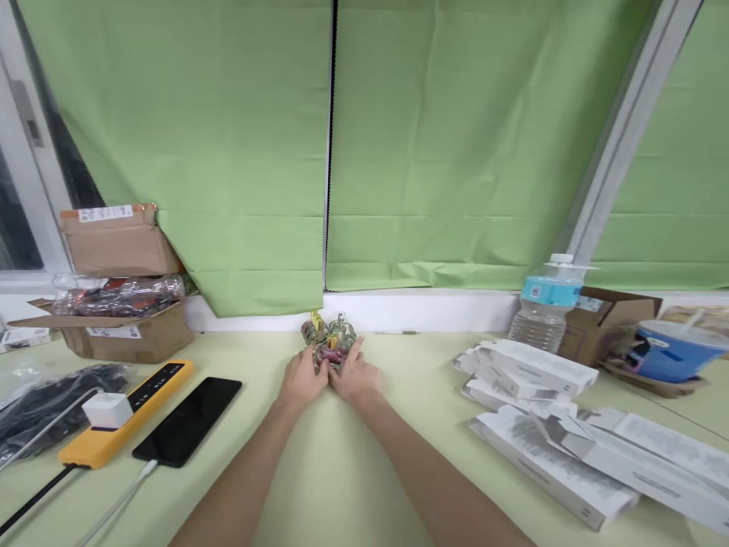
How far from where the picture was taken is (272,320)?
69.3cm

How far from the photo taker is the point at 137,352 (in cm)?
43.3

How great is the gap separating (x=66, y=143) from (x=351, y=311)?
0.899 m

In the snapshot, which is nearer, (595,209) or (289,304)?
(289,304)

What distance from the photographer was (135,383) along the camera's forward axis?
38.3cm

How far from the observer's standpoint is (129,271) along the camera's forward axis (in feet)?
1.474

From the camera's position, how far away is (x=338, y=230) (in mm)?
662

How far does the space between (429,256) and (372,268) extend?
172mm

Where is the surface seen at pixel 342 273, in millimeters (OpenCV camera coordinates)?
(-70, 0, 737)

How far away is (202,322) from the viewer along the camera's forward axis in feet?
1.987

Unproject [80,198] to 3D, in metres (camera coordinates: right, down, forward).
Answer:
(-0.743, -0.263, 0.471)

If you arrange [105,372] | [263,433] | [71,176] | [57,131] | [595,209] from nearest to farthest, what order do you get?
[263,433] < [105,372] < [57,131] < [71,176] < [595,209]

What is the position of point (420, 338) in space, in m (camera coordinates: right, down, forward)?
(0.144, 0.231, 0.705)

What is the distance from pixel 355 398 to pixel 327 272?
0.426m

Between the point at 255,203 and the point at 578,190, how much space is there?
86.1cm

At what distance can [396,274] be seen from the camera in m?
0.778

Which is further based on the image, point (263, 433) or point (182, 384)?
point (182, 384)

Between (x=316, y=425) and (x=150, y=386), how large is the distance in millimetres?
306

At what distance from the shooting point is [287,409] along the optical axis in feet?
1.128

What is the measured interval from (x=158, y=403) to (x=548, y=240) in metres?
1.091

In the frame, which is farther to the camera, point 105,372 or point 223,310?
point 223,310

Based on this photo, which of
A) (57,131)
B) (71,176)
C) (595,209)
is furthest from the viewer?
(595,209)

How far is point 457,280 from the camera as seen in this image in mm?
836
